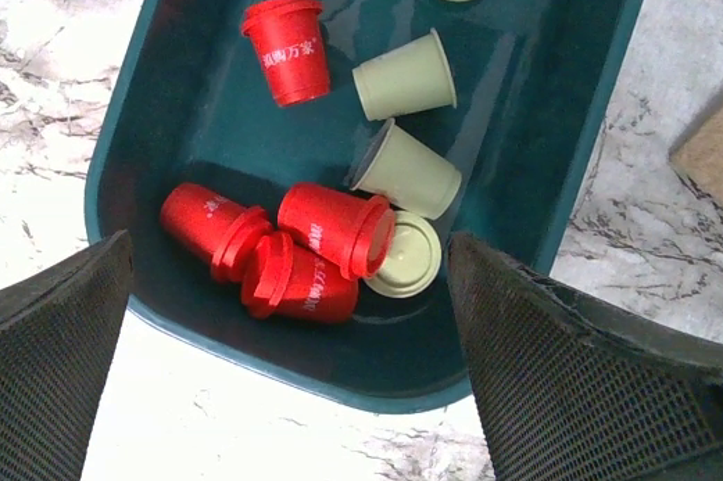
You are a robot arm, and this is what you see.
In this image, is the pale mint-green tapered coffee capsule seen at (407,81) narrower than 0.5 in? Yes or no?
No
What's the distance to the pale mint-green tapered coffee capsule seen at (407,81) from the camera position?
Somewhere near 0.222 m.
